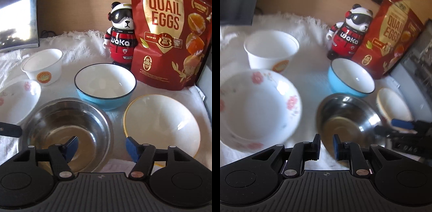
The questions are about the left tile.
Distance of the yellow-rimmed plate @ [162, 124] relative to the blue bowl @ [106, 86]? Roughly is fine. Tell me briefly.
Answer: That's roughly 17 cm.
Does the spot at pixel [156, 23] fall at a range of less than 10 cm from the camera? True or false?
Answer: False.
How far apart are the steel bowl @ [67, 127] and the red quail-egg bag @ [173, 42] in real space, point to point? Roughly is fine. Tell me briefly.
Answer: It comes to 34 cm.
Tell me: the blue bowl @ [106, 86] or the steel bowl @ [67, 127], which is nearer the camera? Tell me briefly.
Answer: Pretty sure it's the steel bowl.
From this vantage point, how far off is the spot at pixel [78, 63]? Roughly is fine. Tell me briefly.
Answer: Maybe 43 cm.
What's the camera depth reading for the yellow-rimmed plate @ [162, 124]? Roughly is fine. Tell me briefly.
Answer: Roughly 24 cm from the viewpoint.
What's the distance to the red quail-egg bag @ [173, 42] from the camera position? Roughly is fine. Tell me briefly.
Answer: It's about 25 cm away.
